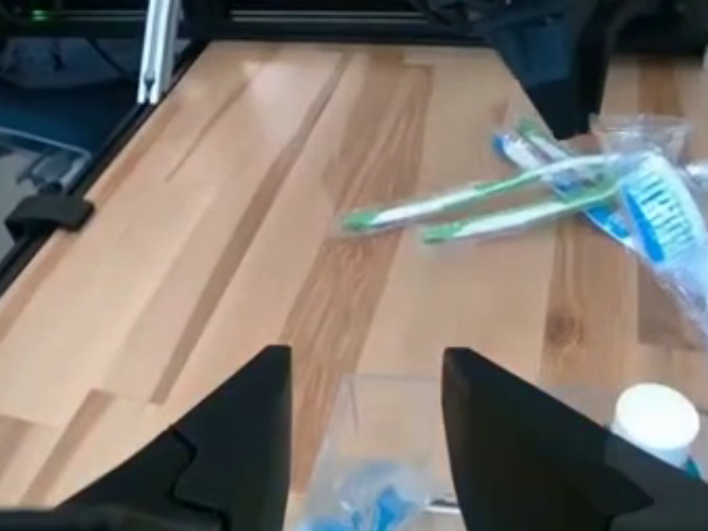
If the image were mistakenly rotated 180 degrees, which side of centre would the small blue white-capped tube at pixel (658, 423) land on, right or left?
left

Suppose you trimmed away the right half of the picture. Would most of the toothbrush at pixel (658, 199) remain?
no

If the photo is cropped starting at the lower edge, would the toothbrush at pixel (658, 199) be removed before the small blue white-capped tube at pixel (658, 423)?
no

